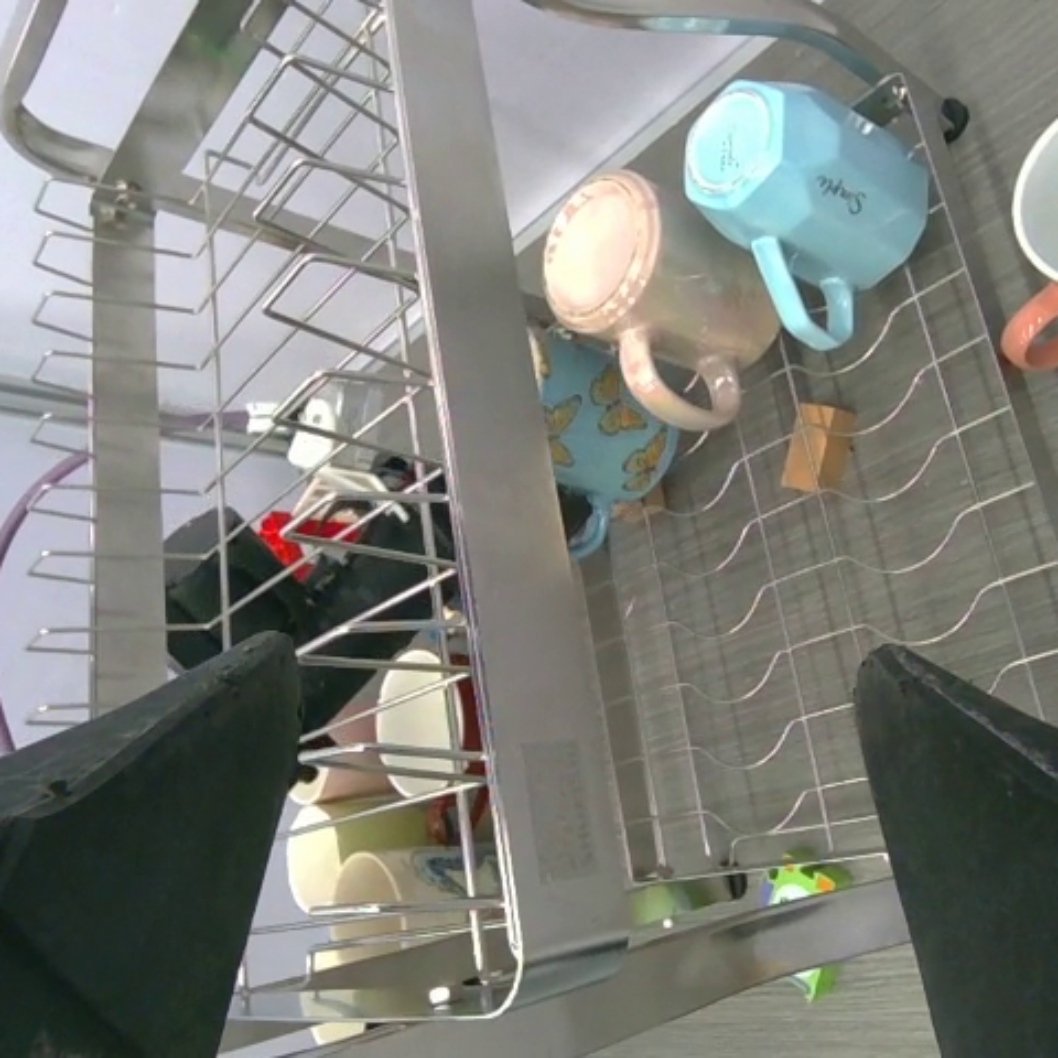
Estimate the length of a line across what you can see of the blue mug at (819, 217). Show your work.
Physical span: about 12.3 cm
Edges: (695, 125), (890, 270)
Apparent span = sqrt((890 - 695)^2 + (270 - 125)^2) = 243 px
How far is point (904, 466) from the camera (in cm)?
53.6
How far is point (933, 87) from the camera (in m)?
0.543
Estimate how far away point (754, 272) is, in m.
0.511
